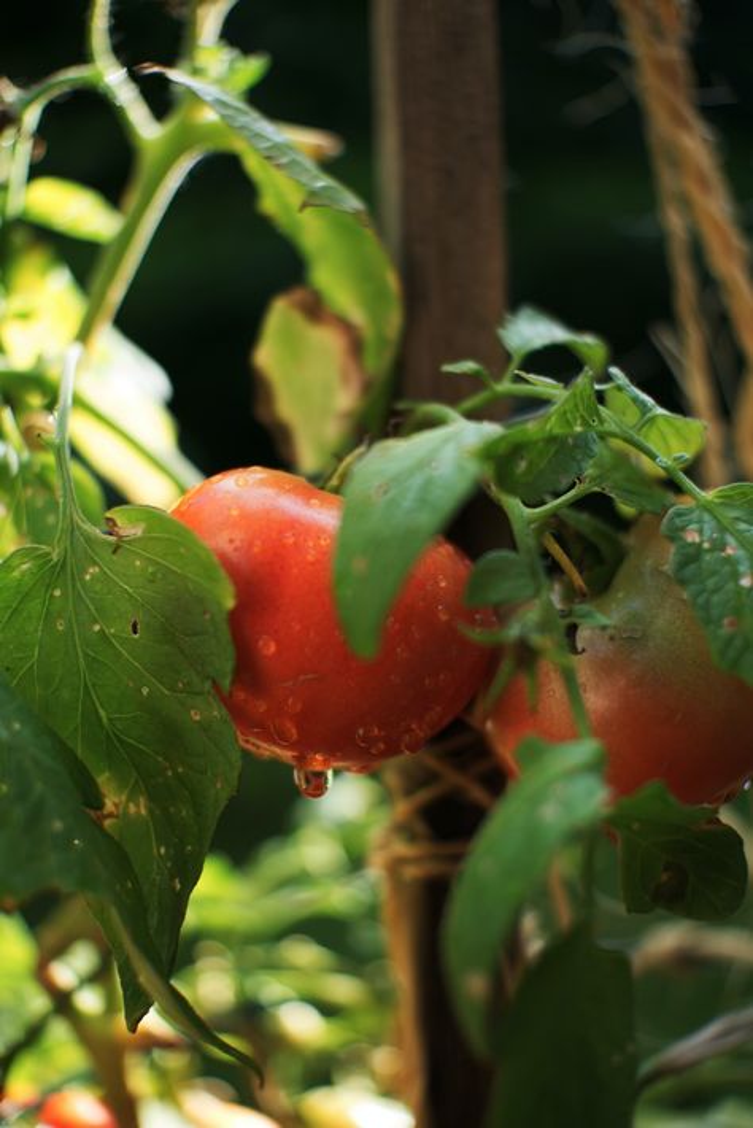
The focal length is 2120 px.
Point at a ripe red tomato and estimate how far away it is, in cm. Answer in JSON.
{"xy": [307, 633], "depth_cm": 43.7}
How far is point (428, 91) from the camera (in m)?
0.612
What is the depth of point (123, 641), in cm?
43.4
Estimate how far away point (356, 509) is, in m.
0.365
